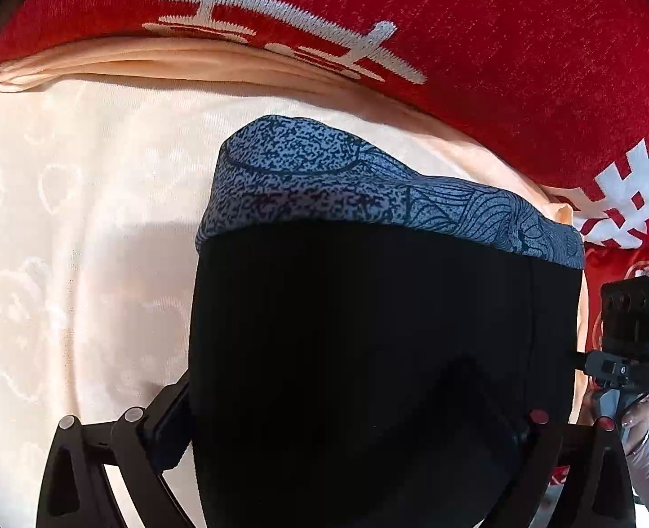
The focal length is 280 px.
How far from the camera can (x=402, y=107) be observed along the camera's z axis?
0.174 meters

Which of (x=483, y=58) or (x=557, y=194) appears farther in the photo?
(x=557, y=194)

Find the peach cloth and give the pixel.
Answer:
[86, 239]

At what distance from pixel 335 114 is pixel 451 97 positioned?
0.078 metres

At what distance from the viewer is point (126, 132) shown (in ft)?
0.357

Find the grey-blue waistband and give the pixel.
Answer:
[378, 194]

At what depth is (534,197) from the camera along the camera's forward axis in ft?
0.772

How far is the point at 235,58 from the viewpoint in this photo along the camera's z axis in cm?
12.5

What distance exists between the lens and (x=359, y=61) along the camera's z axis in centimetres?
12.6

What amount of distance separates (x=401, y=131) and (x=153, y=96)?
165 mm

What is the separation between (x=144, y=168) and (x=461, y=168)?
0.216 m

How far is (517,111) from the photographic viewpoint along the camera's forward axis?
5.53 inches

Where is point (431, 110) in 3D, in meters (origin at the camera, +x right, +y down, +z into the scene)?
(0.075, -0.109, 0.164)

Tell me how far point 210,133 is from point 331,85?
85 mm

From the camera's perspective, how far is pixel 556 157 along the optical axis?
0.173 metres

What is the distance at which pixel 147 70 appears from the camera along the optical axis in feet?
0.361

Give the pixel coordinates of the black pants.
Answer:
[369,351]

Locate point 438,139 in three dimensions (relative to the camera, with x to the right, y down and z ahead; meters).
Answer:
(0.086, -0.096, 0.184)

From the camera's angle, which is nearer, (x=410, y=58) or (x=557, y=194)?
(x=410, y=58)
